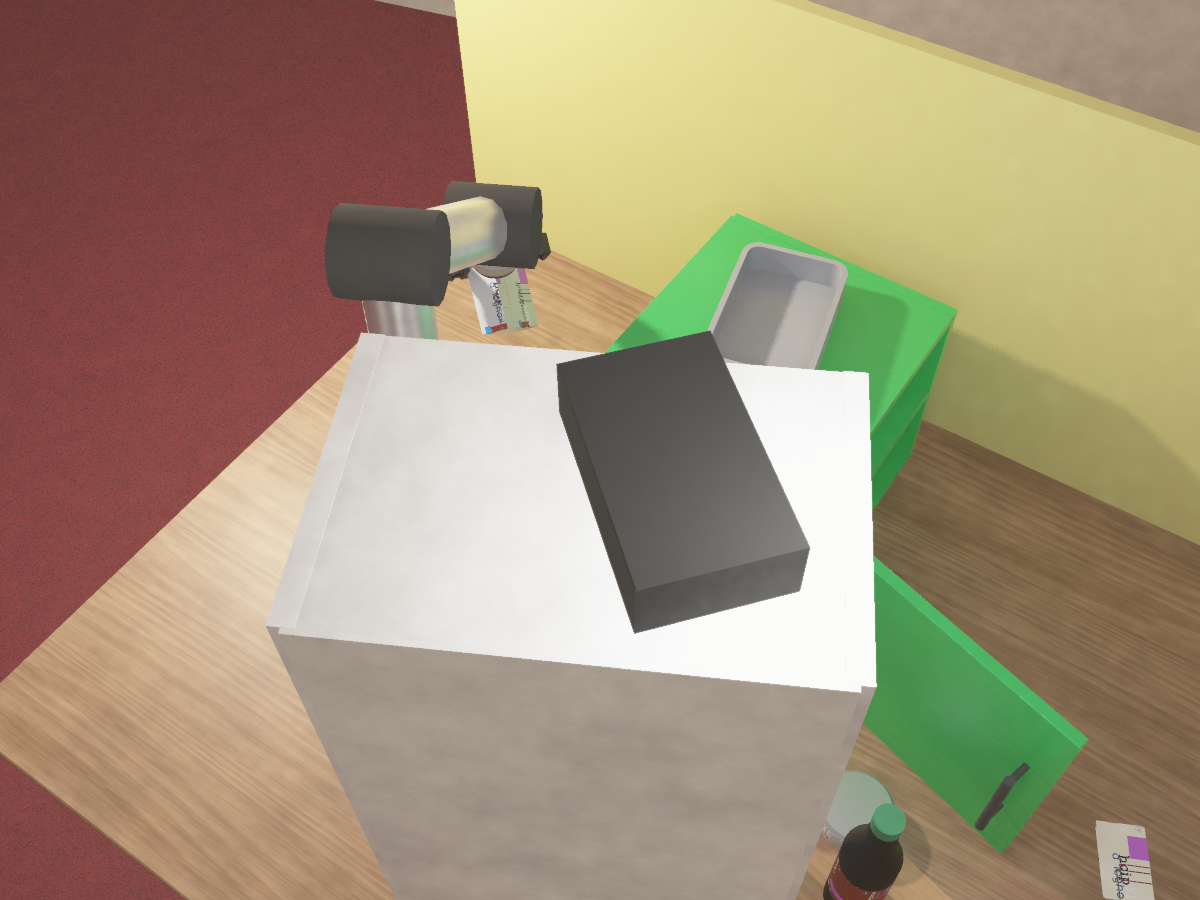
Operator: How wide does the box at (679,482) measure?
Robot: 10 cm
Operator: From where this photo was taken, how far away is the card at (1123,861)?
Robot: 131 cm
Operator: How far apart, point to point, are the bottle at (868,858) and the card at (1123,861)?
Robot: 36 cm
